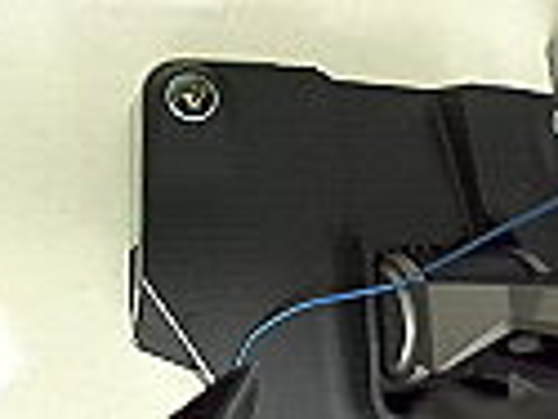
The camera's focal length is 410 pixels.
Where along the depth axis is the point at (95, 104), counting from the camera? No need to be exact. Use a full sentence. From where the picture was taken, the point at (95, 104) is about 71 cm away.
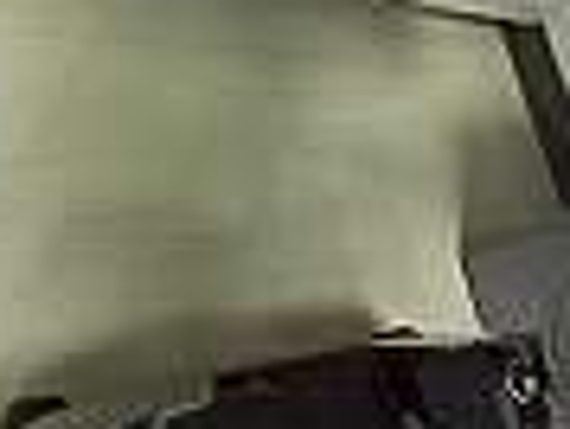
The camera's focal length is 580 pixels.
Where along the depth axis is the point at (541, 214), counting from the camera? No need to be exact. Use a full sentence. From where the picture was taken, the point at (541, 214) is about 149 cm away.
